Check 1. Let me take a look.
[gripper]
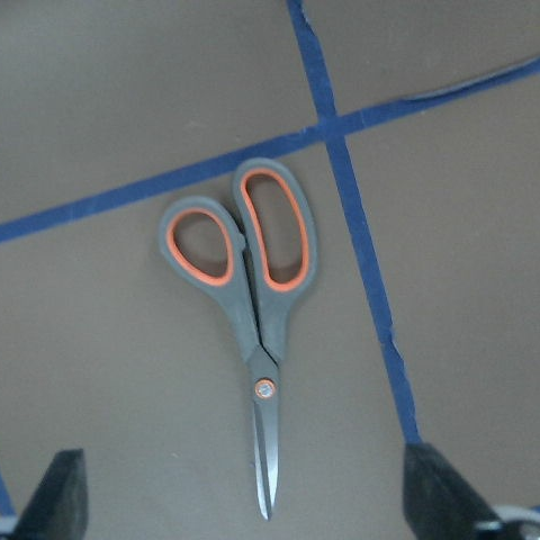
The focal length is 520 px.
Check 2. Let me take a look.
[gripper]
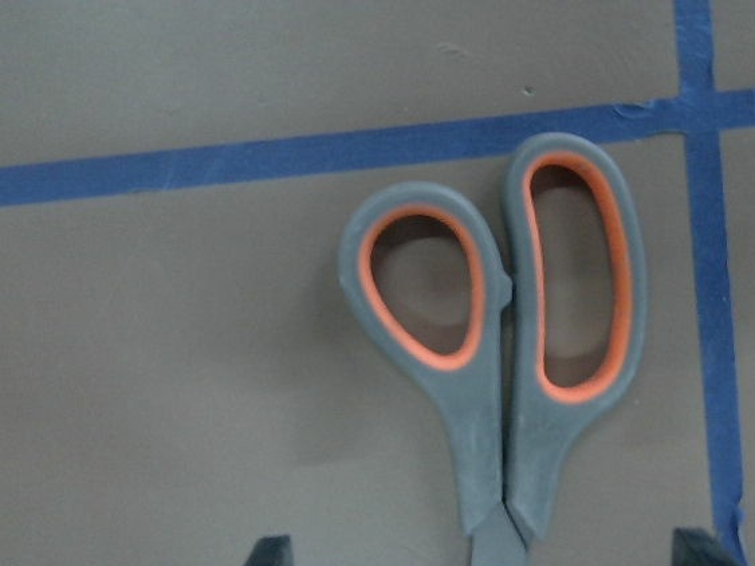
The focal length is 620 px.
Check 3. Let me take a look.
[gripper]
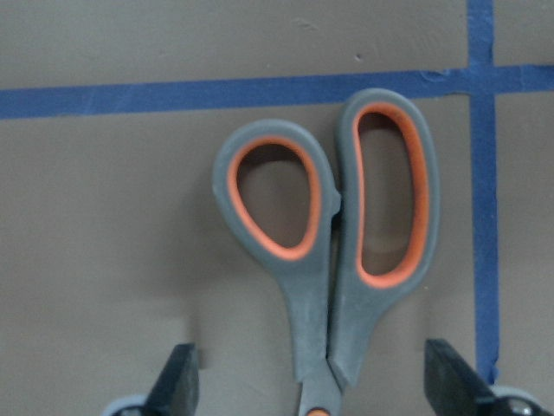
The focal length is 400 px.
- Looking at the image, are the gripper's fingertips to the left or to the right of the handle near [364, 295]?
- Left.
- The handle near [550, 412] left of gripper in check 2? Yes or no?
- No.
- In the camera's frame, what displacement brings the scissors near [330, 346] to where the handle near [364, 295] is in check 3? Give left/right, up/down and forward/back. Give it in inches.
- 0.5 inches to the right, 0.8 inches up and 0.1 inches back.
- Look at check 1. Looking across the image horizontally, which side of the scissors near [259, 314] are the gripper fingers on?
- Left.
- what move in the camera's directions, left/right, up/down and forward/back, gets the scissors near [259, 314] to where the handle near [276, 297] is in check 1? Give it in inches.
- 0.3 inches to the right, 0.4 inches up and 0.2 inches back.
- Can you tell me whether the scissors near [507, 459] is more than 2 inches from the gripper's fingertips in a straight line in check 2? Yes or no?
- No.
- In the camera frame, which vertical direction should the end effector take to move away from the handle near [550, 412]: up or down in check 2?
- Down.
